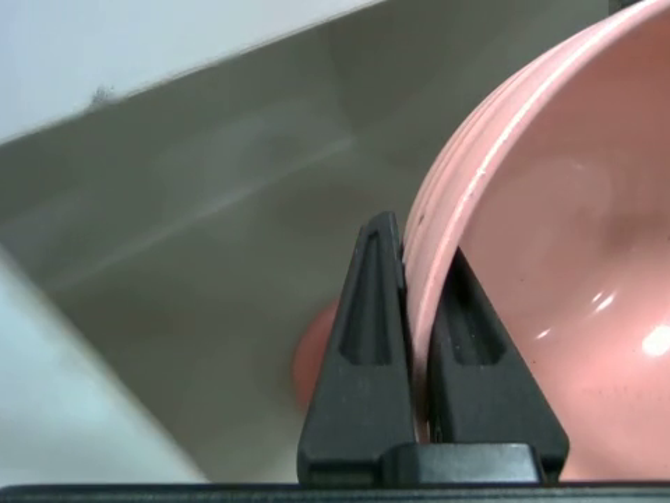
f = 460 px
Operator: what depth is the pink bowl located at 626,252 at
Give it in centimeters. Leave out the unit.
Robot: 15.2
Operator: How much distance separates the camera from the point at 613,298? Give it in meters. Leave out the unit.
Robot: 0.155
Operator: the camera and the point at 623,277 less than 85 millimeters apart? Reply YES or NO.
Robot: NO.
